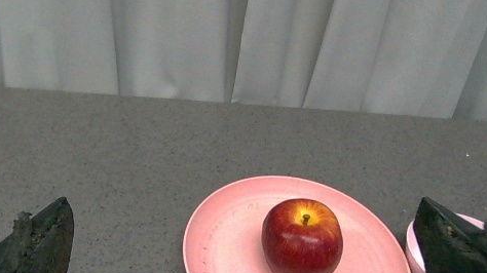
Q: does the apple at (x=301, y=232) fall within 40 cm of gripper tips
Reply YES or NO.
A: YES
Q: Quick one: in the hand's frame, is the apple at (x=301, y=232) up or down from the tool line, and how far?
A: down by 19.5 cm
